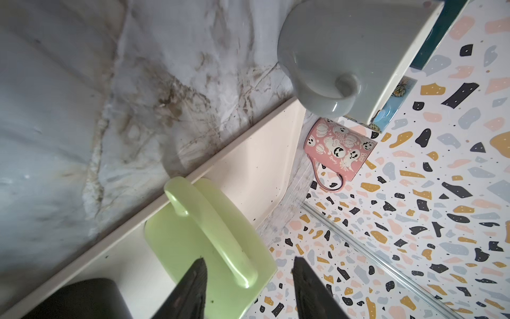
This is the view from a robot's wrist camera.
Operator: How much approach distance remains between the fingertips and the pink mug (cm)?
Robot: 26.6 cm
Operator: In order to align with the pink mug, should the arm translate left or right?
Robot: right
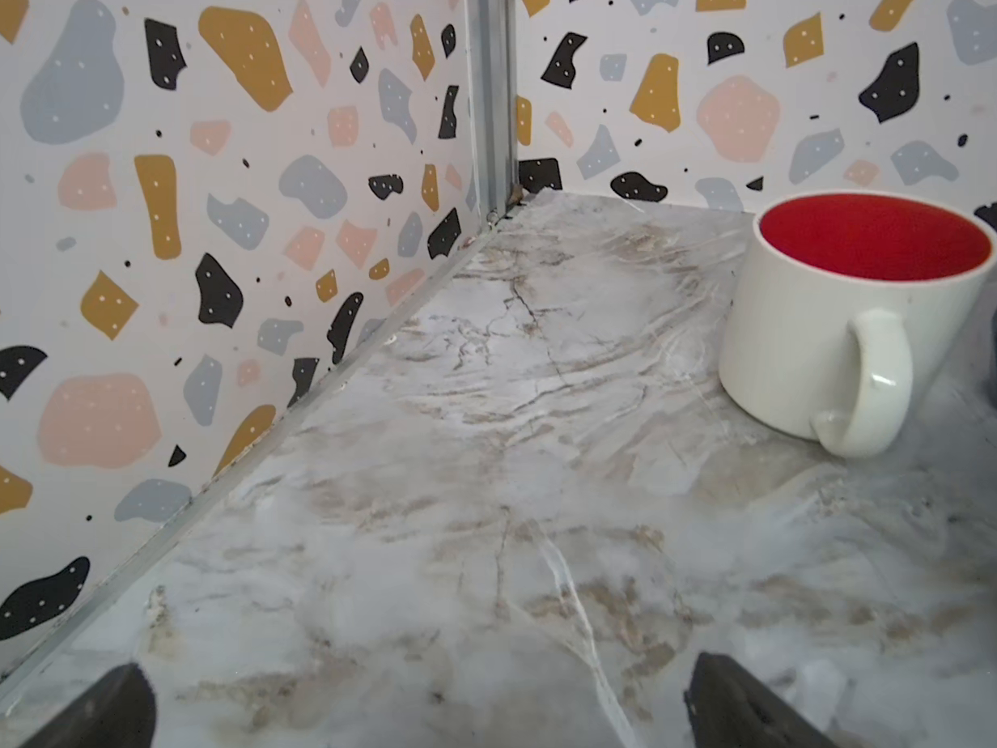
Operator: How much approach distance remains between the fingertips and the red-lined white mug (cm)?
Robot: 12.8 cm
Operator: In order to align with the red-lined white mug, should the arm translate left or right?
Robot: right
